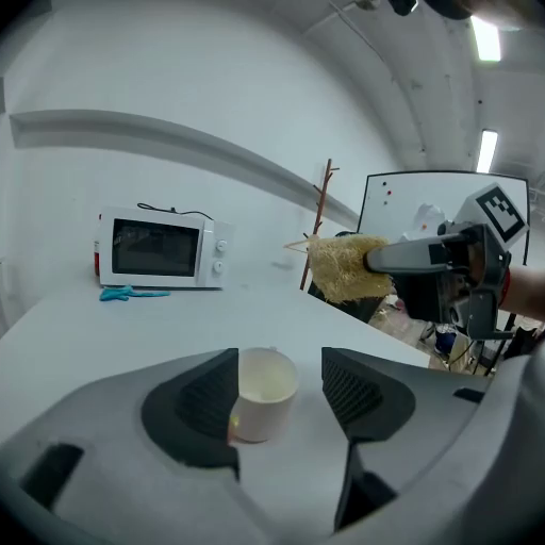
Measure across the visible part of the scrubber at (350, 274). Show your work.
Real span ≈ 6.7 cm
Opposite edges: (346, 235), (353, 300)
Span in pixels = √((353 - 346)² + (300 - 235)²) = 65 px
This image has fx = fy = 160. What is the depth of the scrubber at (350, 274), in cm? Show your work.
Depth = focal length · real span / span in pixels = 160 · 6.7 / 65 = 16.5 cm
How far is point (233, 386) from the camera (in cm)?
8.3
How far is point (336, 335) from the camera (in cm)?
42.9
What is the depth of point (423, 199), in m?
0.793
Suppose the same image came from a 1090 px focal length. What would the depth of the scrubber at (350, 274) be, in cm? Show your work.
Depth = focal length · real span / span in pixels = 1090 · 6.7 / 65 = 112.4 cm
